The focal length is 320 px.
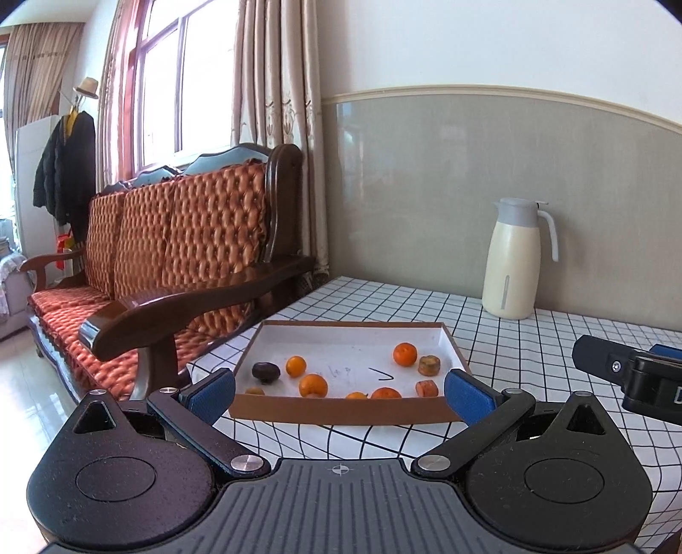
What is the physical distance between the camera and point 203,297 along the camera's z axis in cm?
58.2

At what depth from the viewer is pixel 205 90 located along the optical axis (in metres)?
1.173

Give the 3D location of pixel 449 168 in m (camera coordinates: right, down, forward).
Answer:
(0.286, -0.326, 0.752)

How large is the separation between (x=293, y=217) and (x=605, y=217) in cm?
87.1

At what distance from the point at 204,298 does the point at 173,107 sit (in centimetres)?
132.2

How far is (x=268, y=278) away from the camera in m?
0.759

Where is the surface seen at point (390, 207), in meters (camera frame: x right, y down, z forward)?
(0.141, -0.240, 0.865)

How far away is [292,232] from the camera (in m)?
0.907

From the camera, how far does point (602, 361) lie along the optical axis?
0.391 ft

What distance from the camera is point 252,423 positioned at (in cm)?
44.0

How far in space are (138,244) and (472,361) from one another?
51.64 inches

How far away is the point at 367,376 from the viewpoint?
0.481 metres

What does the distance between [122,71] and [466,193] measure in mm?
2133

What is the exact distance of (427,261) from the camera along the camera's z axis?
0.858 metres

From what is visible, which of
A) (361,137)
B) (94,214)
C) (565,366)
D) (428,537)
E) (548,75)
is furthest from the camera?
(94,214)

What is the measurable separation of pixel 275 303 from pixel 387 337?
1.277 ft

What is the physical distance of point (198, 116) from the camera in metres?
1.237

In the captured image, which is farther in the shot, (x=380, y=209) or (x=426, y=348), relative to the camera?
(x=380, y=209)

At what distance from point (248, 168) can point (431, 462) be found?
93.2 cm

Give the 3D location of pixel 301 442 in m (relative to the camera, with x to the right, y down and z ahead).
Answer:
(-0.054, 0.207, 0.406)

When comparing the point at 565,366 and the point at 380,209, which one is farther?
the point at 380,209

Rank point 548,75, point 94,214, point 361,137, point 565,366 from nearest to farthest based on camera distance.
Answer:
1. point 565,366
2. point 548,75
3. point 361,137
4. point 94,214

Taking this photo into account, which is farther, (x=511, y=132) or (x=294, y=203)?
(x=294, y=203)
